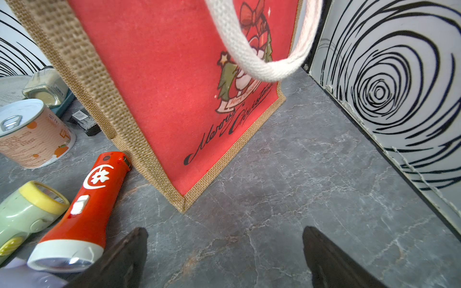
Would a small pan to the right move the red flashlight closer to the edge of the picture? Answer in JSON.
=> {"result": "yes"}
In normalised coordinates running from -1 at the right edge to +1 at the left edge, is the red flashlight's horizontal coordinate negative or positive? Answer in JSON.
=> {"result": "positive"}
